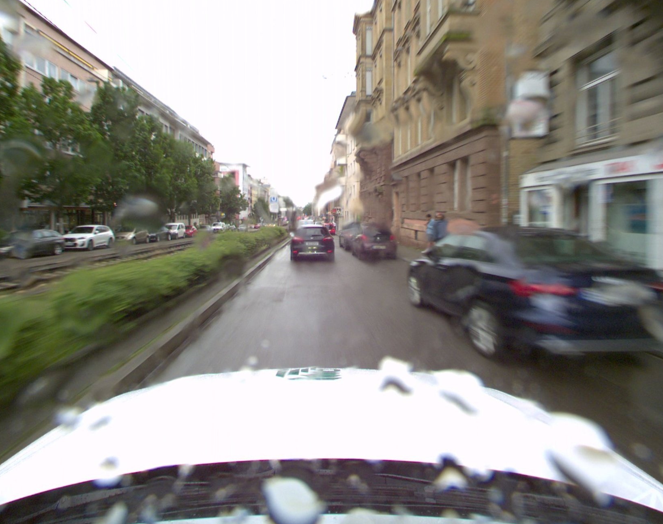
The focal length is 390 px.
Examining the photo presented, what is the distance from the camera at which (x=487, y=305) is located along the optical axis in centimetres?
450

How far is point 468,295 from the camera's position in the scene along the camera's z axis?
5.01 meters

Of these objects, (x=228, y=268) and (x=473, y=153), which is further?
(x=473, y=153)

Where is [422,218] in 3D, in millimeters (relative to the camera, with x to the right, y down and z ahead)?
(4424, -2187, 19746)

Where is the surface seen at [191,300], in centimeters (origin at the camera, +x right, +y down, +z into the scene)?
(-253, 68, 699)

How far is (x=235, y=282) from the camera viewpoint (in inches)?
364

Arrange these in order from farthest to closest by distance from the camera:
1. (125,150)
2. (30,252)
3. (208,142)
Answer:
(208,142), (125,150), (30,252)

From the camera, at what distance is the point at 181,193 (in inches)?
1794

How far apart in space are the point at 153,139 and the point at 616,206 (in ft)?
135

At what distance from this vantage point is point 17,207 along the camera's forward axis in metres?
26.5

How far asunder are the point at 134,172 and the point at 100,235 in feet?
33.2

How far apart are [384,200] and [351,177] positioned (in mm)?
22247

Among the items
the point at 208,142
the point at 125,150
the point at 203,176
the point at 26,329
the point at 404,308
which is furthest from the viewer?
the point at 208,142

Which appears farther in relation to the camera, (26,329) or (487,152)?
(487,152)

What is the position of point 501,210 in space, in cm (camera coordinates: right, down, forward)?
(541, -169, 1303)

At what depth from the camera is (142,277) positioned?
5.33m

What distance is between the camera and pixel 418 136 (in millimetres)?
20559

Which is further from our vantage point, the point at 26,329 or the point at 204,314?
the point at 204,314

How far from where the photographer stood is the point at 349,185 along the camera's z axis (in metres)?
52.8

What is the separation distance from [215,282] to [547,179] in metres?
7.79

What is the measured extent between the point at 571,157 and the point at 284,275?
25.1ft

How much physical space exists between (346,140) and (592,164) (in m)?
49.1

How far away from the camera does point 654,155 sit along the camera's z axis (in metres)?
6.31
